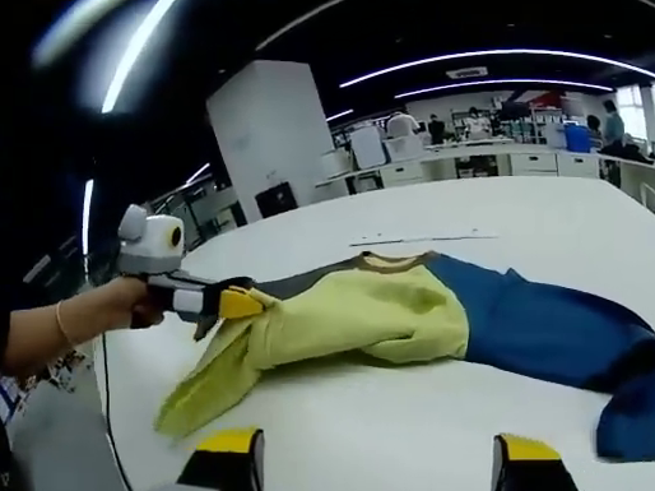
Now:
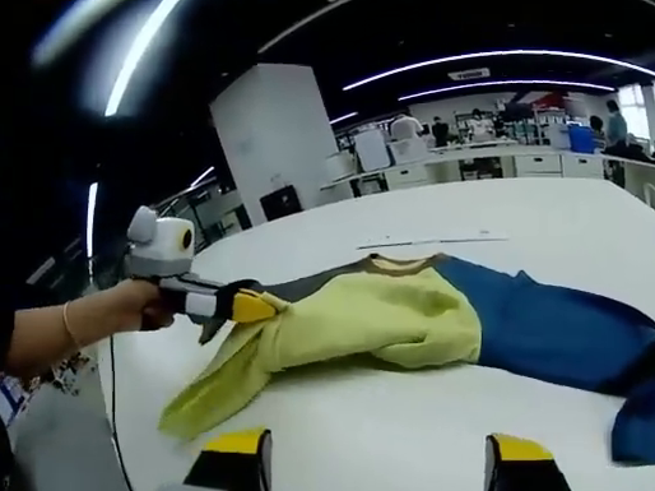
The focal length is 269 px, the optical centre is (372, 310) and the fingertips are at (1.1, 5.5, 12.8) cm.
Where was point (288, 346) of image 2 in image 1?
[279, 343]
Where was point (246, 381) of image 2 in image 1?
[238, 378]
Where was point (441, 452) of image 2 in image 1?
[429, 447]
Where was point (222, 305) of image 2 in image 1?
[209, 301]
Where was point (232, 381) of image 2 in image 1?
[223, 379]
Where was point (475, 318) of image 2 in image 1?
[463, 314]
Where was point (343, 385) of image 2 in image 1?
[334, 382]
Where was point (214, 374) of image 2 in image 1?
[204, 371]
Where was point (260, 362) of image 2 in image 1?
[251, 359]
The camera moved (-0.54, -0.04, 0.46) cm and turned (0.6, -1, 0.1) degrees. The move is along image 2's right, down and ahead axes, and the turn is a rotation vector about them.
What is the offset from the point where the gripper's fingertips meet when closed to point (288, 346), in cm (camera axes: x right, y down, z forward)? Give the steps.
Match in image 1: (279, 343)
Lens distortion: small
With the camera's turn undone = (279, 343) rotated by (-0.6, 1, -0.1) degrees = (284, 346)
Parallax in x = 284 - 288 = -4 px, too small to triangulate
Estimated depth ≈ 25.5 cm
Right of the camera ≈ -8.3 cm
Down from the camera ≈ 3.6 cm
Offset = (right, down, depth) - fingertips = (-8.3, 3.6, 25.5) - (1.1, 5.5, 12.8) = (-9.4, -1.9, 12.7) cm
Between the fingers? no
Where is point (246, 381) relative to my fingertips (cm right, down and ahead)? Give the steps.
Match in image 1: (238, 378)
Lens distortion: too large to triangulate
Estimated depth ≈ 25.2 cm
Right of the camera ≈ -13.2 cm
Down from the camera ≈ 7.4 cm
Offset = (right, down, depth) - fingertips = (-13.2, 7.4, 25.2) - (1.1, 5.5, 12.8) = (-14.3, 1.9, 12.4) cm
Between the fingers? no
